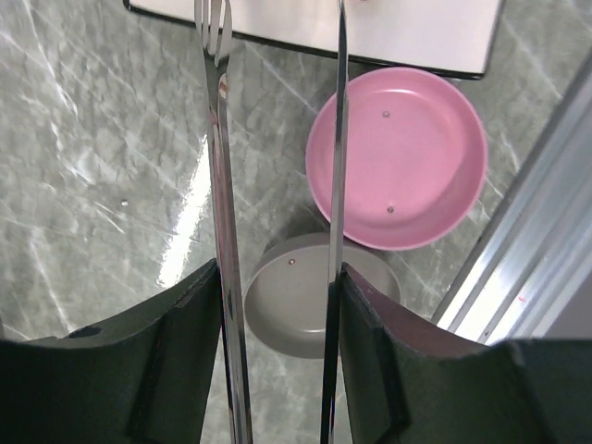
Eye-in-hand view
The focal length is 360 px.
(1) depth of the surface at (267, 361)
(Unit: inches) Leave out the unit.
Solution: 11.9
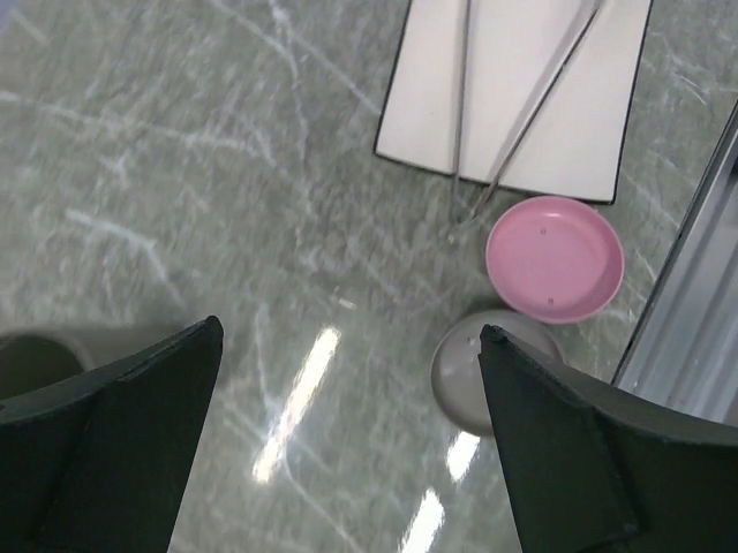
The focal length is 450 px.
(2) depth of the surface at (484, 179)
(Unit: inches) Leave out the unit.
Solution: 15.8
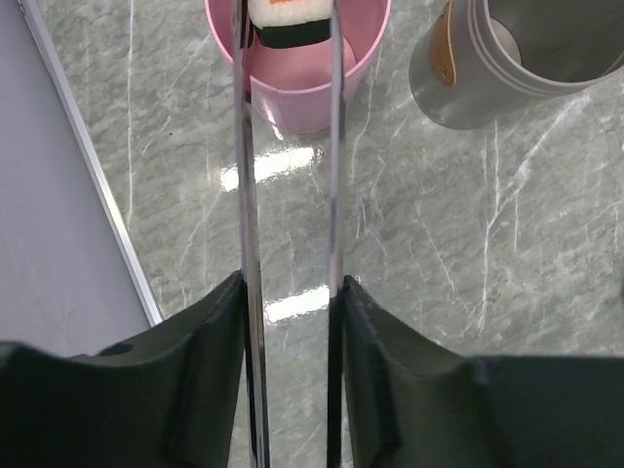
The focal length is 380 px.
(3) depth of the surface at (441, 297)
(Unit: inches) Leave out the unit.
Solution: 15.4
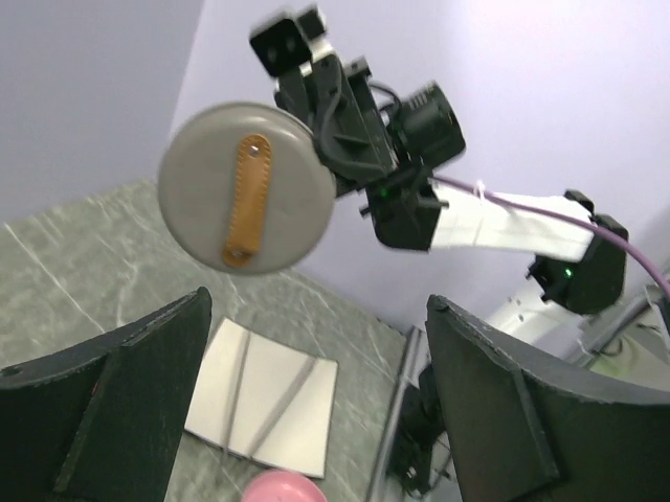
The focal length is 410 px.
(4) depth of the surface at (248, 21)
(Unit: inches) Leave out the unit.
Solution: 31.3
